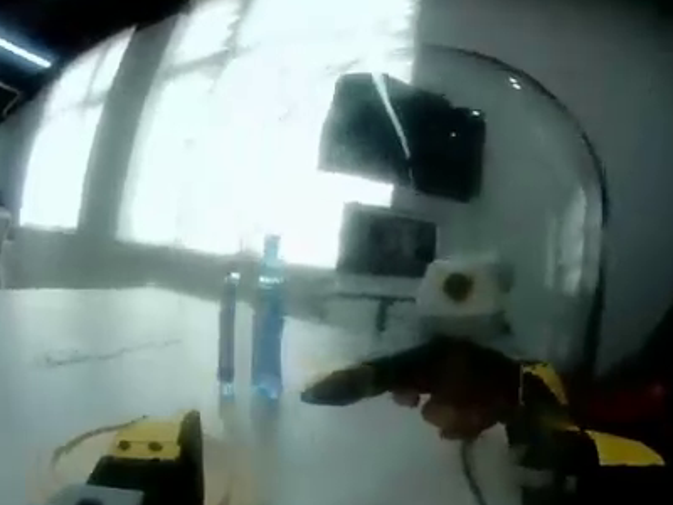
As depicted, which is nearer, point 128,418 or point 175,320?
point 128,418

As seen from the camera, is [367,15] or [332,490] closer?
[332,490]

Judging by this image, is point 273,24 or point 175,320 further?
point 273,24

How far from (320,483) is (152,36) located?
3.484m

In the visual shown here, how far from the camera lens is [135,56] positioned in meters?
2.472

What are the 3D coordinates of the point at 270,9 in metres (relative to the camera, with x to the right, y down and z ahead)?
(-0.502, -1.586, 1.917)

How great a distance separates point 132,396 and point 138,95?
9.087 feet

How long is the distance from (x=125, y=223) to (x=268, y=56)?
140.5cm

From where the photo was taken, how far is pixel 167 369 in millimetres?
471

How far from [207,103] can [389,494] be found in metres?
2.220

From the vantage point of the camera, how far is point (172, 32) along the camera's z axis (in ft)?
7.581

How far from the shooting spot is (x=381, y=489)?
246 millimetres

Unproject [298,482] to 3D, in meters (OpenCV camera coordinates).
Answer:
(-0.038, 0.187, 0.249)

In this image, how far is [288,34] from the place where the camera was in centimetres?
181.5

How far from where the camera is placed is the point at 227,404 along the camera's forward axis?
0.390m

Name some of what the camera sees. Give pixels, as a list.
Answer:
- Mizone (266,315)

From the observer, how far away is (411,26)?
150.9cm

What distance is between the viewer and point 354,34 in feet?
5.378
